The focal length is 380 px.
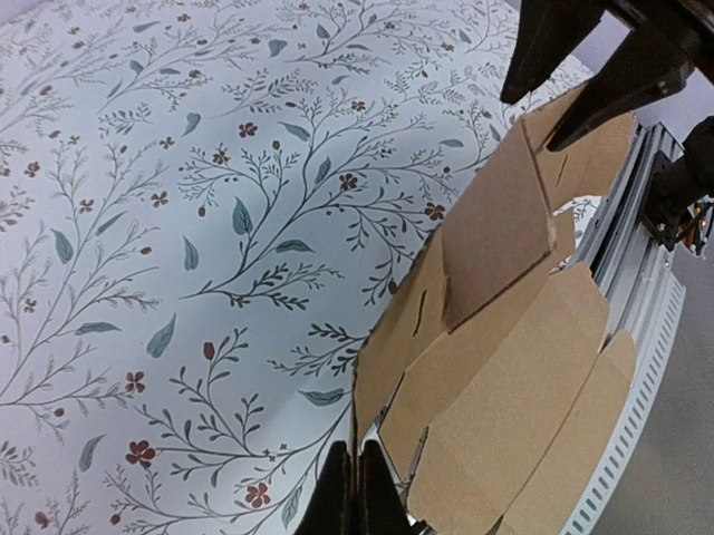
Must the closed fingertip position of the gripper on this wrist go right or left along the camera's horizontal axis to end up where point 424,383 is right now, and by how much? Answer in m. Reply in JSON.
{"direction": "right", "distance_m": 0.046}

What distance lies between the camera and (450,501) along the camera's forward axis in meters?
0.205

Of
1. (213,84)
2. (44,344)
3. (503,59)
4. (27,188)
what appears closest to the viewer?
(44,344)

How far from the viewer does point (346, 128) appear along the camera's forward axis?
1.041ft

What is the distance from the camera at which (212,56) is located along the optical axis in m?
0.323

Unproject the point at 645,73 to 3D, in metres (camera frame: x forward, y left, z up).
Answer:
(0.098, -0.106, 0.069)

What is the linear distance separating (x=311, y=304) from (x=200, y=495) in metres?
0.146

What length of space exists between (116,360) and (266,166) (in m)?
0.180

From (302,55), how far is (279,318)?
26.8 cm

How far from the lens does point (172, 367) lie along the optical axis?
0.216 m

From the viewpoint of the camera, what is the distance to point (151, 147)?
271 mm

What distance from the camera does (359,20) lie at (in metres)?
0.392

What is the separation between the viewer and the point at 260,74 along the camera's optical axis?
0.325 meters

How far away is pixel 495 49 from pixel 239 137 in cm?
36.9

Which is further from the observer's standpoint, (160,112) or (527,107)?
(527,107)

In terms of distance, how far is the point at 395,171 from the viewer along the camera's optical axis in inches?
12.22

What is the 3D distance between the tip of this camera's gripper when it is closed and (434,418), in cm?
15.4

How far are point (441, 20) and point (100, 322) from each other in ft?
1.690

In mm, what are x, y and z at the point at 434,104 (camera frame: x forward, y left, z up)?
(356, -82, 159)

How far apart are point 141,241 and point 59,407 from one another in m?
0.131

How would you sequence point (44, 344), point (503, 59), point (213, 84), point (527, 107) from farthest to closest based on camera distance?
1. point (503, 59)
2. point (527, 107)
3. point (213, 84)
4. point (44, 344)

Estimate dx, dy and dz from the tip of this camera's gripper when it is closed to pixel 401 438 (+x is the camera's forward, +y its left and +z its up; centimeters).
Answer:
(12.8, -3.0, -5.8)

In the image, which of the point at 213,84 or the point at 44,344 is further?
the point at 213,84

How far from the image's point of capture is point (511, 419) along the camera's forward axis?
0.775ft

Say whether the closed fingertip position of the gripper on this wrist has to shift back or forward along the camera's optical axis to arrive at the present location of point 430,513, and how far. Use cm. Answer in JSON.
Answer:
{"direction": "back", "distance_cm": 3.2}

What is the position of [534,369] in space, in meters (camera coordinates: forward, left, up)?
(0.257, -0.136, -0.081)
